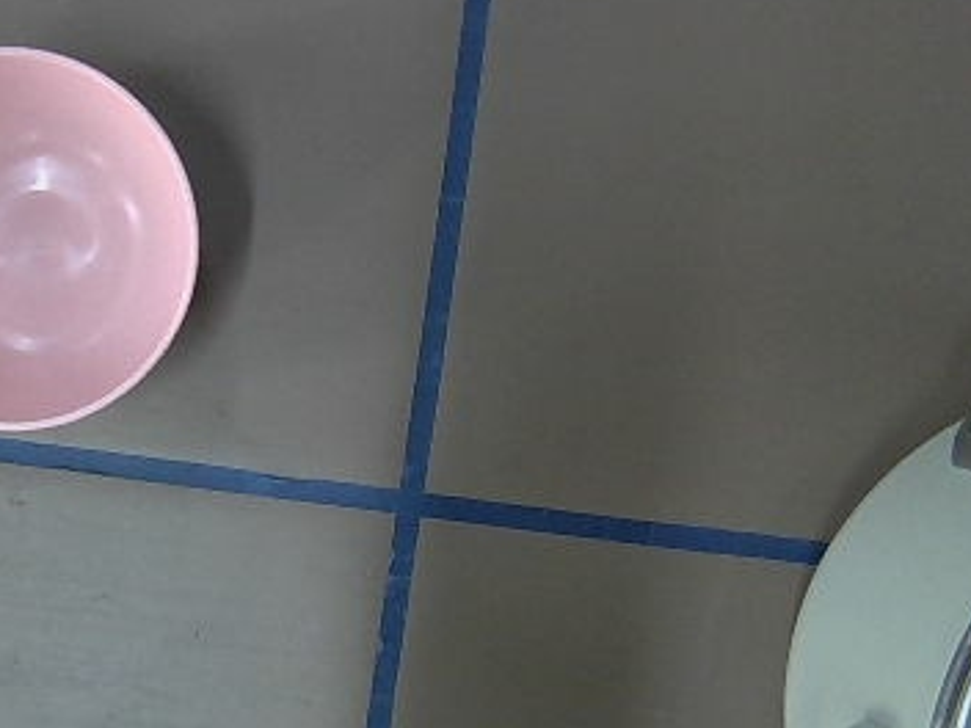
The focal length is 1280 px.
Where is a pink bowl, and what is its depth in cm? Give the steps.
Location: (9, 210)
Edges: (9, 48), (9, 428)
Span in pixels = 428 - 48 = 380 px
Actual span: about 13.5 cm
Depth = focal length * actual span / span in pixels = 1280 * 13.5 / 380 = 45.5 cm
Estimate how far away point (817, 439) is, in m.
0.511
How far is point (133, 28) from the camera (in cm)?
50.1
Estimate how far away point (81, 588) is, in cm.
52.3
